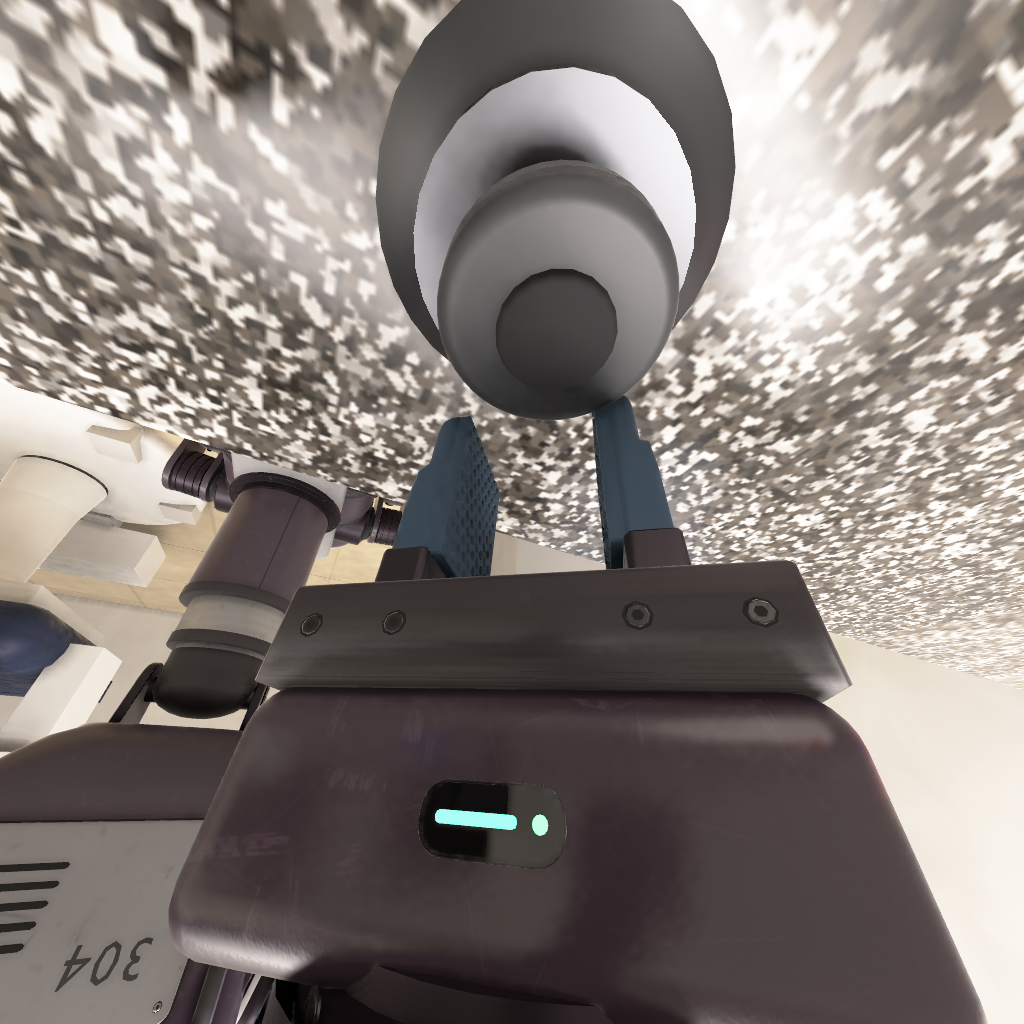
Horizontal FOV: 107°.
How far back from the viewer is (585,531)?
0.239m

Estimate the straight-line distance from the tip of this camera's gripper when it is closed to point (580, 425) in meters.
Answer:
0.048

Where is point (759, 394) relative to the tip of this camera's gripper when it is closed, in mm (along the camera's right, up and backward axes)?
(91, 27, -23)

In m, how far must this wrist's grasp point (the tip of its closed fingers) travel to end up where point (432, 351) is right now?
0.057

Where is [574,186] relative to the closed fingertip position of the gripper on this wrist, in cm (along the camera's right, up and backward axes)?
(0.2, 3.7, 6.2)

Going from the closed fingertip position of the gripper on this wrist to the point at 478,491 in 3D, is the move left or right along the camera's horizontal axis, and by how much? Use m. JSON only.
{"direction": "left", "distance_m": 0.020}

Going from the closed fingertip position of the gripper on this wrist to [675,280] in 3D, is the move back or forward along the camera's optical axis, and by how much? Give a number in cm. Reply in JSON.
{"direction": "back", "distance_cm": 5.0}

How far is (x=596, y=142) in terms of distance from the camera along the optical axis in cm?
8.4

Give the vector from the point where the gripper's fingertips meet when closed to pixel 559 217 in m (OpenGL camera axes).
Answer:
(-0.001, 0.034, 0.060)

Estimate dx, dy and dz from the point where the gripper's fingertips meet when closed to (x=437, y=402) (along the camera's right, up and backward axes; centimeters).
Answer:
(-4.1, 2.6, -3.1)

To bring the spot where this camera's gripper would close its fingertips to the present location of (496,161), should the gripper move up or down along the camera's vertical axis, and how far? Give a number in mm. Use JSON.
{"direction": "up", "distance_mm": 60}

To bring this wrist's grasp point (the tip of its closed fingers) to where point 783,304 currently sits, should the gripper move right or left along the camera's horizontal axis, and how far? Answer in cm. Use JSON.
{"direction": "right", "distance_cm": 8.0}

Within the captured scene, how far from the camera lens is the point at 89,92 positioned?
8.9cm

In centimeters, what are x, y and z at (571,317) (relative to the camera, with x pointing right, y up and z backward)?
(1.3, 4.1, -8.0)

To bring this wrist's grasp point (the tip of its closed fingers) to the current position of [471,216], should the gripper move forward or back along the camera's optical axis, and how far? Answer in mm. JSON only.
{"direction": "back", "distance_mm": 56}

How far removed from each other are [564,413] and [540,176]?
0.052 meters

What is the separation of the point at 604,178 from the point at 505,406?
52mm

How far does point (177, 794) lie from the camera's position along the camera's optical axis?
1.313ft

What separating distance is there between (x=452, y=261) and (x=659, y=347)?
0.051 m

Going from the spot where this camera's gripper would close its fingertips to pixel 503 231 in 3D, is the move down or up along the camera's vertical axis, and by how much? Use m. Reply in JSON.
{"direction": "up", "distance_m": 0.033}
